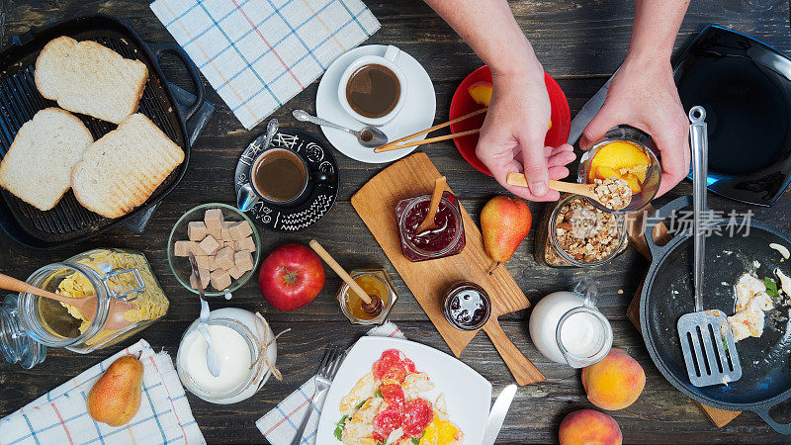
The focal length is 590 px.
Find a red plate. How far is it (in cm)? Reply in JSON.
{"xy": [478, 121], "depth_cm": 72.6}
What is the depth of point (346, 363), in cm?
72.8
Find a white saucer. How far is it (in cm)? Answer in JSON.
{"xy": [394, 129], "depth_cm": 73.1}
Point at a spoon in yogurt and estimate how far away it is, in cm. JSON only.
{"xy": [203, 324], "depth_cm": 67.0}
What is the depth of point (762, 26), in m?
0.742
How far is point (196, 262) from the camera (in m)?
0.703
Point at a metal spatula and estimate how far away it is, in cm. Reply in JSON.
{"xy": [704, 323], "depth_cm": 71.2}
